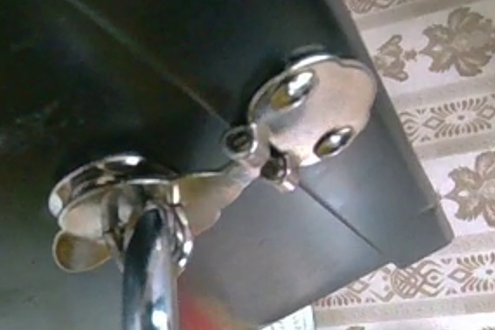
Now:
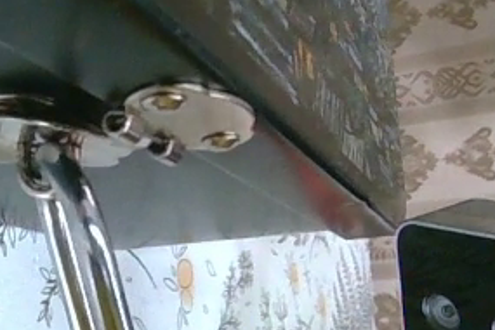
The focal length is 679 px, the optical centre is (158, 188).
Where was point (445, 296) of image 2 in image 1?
moved
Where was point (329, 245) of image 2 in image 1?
hidden
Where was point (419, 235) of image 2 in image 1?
moved
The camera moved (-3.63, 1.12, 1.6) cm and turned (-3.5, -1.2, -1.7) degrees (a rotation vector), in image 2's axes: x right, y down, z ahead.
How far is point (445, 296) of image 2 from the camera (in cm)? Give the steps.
Same point in image 1: it moved, so can't triangulate
Depth by eye ≈ 14.7 cm
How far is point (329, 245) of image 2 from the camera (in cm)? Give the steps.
Same point in image 1: hidden, so can't triangulate
Depth by eye ≈ 45.3 cm
